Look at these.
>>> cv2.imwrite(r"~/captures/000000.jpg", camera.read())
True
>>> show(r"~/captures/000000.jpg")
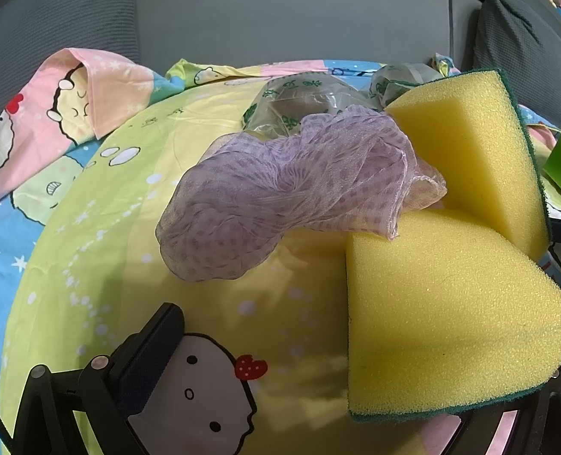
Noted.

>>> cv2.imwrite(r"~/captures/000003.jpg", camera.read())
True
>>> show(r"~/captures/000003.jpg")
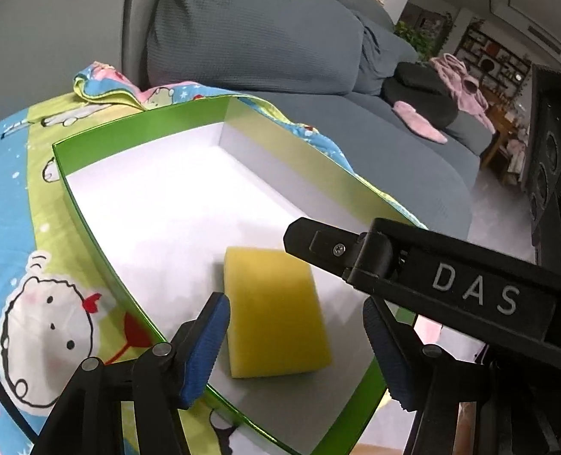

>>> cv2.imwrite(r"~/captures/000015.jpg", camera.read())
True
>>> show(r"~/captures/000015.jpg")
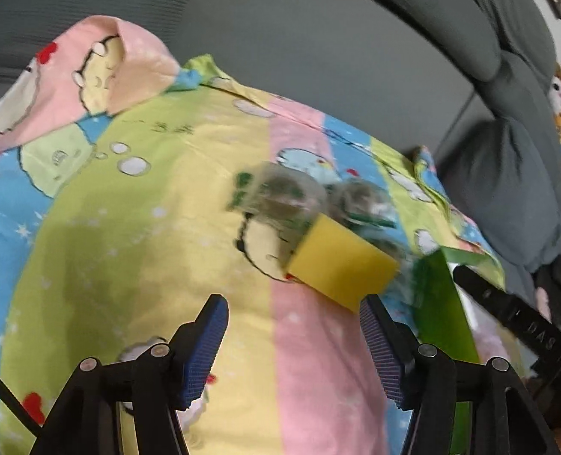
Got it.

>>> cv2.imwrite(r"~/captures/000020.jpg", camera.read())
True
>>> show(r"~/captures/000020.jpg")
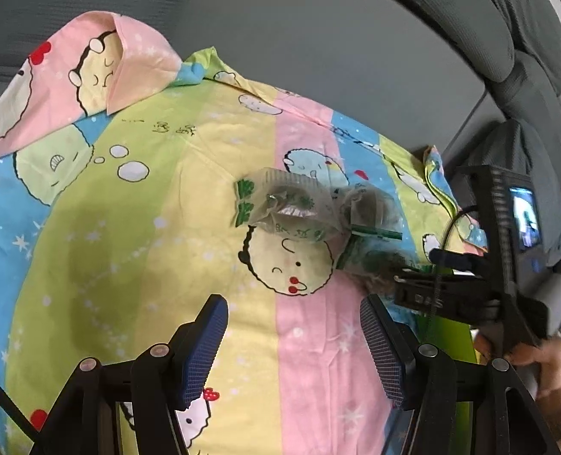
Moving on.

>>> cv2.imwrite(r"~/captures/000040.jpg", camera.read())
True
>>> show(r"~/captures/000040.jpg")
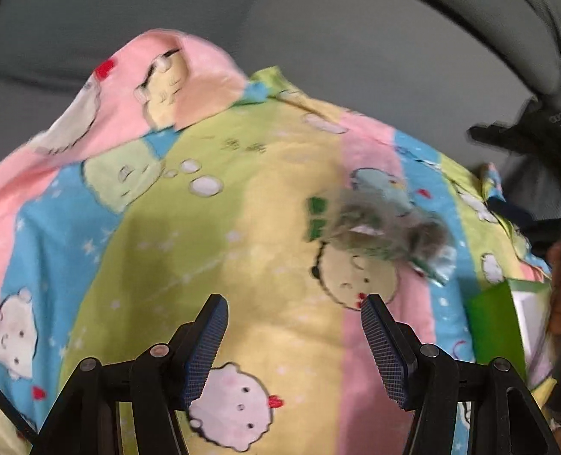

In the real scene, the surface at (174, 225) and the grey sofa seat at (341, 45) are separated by 0.443 m, point to point.
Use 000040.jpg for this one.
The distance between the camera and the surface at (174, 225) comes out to 0.247 m.
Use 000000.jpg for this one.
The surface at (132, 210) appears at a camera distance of 0.161 m.
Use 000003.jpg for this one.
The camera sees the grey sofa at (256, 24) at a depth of 0.423 m.
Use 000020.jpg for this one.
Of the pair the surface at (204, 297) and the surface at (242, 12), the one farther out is the surface at (242, 12).
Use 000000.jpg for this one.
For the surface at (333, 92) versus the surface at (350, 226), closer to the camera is the surface at (350, 226).
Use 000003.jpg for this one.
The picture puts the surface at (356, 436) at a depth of 0.106 m.
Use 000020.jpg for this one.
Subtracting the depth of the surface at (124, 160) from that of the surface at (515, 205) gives -0.132 m.
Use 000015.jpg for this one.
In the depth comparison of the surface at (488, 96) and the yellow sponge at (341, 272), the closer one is the yellow sponge at (341, 272).
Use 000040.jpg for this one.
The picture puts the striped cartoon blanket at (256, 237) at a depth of 0.262 m.
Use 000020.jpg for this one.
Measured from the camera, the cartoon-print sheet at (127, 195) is 0.230 m away.
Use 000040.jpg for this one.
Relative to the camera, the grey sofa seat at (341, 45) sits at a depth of 0.411 m.
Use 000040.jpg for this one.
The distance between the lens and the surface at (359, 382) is 0.199 m.
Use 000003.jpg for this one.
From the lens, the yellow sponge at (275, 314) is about 0.160 m away.
